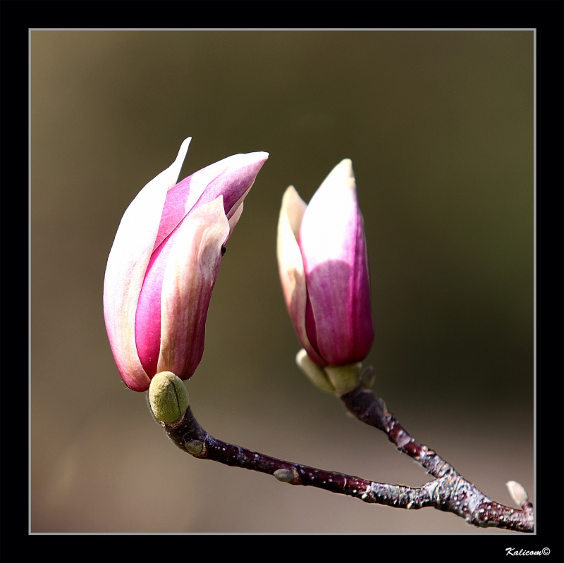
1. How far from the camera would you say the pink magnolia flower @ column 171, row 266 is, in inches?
10.2in
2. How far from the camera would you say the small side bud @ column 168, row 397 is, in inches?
10.5in
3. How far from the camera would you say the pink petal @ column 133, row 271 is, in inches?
10.4in
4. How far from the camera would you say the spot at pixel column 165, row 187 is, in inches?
10.5in
